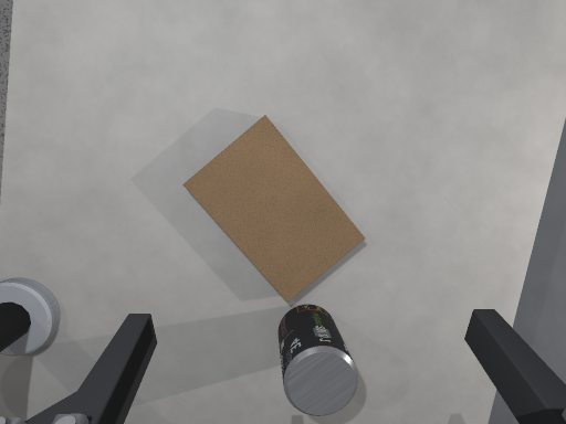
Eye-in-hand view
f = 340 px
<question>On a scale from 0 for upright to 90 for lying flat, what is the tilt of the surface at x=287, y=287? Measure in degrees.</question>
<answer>approx. 90°</answer>
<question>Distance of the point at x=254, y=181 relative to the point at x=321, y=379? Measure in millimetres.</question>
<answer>approx. 215 mm</answer>
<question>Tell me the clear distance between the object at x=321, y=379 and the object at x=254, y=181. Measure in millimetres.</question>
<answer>approx. 18 mm</answer>
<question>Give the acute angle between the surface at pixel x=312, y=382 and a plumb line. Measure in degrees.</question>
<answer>approx. 90°</answer>
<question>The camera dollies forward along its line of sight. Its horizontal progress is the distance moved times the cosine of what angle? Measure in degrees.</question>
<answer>approx. 82°</answer>
